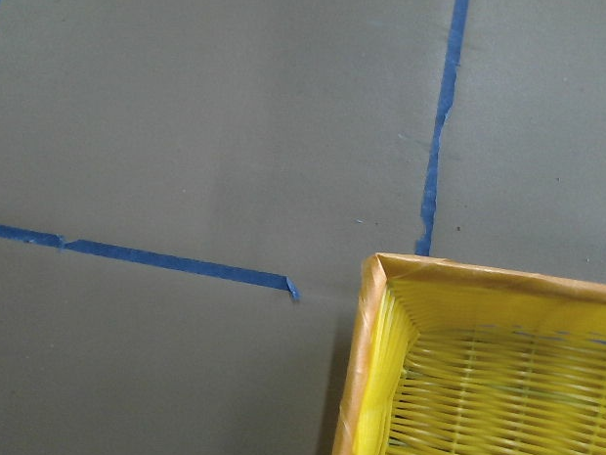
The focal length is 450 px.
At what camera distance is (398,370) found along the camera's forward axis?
0.930 ft

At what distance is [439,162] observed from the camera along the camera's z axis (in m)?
0.321

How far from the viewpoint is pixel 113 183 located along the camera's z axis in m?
0.358

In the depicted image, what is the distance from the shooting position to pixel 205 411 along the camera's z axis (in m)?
0.318

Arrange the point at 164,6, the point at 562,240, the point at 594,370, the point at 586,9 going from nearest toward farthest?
1. the point at 594,370
2. the point at 562,240
3. the point at 586,9
4. the point at 164,6

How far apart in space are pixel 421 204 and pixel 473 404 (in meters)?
0.134

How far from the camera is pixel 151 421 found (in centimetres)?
32.3

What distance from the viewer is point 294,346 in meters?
0.316

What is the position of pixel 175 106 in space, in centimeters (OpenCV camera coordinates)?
(-10.2, -9.7, 36.1)

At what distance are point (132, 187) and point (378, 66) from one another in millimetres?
212

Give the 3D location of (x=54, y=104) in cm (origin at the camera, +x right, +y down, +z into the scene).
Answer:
(-20.9, -10.3, 37.8)

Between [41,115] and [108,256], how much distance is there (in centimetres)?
13.8

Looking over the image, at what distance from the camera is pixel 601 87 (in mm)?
313

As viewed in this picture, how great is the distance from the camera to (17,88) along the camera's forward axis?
38.7 centimetres

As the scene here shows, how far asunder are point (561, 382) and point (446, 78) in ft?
0.714

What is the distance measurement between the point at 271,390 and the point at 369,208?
145 mm

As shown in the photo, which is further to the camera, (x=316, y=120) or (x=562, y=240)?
(x=316, y=120)

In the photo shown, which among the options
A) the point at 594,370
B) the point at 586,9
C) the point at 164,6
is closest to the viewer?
the point at 594,370

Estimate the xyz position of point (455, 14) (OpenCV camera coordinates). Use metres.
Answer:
(0.115, -0.161, 0.338)

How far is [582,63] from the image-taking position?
31.8 cm

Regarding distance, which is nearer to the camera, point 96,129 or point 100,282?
point 100,282

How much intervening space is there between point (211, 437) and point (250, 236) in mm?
143

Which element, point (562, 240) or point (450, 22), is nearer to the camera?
point (562, 240)
